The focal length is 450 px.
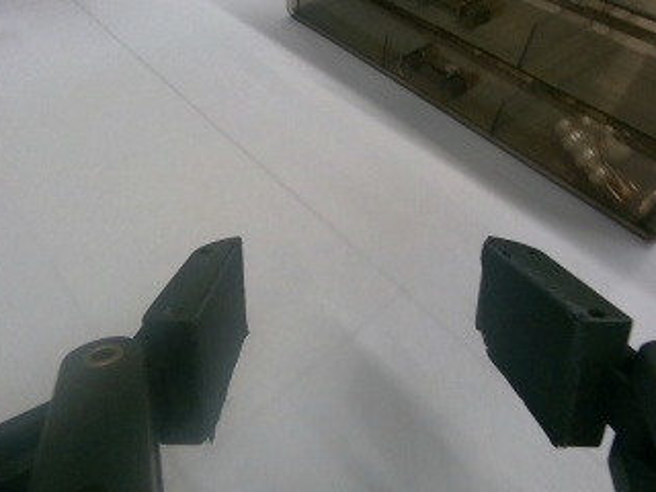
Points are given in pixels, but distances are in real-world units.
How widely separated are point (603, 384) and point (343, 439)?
8.0cm

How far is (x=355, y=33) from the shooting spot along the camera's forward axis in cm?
24.0

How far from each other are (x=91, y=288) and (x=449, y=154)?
6.31 inches

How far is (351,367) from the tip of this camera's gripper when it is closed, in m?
0.05

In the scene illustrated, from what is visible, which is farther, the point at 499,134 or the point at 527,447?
the point at 499,134

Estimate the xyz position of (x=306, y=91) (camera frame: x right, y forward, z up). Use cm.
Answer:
(-1.1, 23.3, 8.1)

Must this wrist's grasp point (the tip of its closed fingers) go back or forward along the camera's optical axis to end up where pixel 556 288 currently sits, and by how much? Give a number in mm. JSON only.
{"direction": "back", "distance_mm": 36}

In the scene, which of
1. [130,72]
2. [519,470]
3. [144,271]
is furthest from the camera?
[130,72]

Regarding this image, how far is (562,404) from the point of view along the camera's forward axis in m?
0.07

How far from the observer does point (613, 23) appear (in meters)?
0.15

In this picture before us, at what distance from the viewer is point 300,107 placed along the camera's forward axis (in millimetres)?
225

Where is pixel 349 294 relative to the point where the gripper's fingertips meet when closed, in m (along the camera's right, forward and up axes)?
(0.000, 0.049, -0.011)

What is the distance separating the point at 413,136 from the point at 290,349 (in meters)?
0.12

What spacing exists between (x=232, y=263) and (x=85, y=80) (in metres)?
0.20

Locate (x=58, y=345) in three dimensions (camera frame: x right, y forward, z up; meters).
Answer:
(-0.090, 0.147, -0.033)

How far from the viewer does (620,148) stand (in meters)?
0.17

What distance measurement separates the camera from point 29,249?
0.17 metres

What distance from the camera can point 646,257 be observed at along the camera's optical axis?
174 mm

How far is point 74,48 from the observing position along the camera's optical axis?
25.4cm

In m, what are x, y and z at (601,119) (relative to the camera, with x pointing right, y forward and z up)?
(0.105, 0.170, 0.048)

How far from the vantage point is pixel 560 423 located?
7.5 cm

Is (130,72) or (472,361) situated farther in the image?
(130,72)

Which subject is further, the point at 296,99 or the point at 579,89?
the point at 296,99

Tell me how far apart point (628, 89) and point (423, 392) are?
0.421 feet

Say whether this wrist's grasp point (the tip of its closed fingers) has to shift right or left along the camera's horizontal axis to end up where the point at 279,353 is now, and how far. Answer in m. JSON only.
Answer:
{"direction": "left", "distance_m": 0.024}

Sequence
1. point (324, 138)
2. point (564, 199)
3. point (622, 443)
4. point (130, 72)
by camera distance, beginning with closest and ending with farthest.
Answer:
point (622, 443) → point (564, 199) → point (324, 138) → point (130, 72)

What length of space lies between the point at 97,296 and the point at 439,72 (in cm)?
17.8
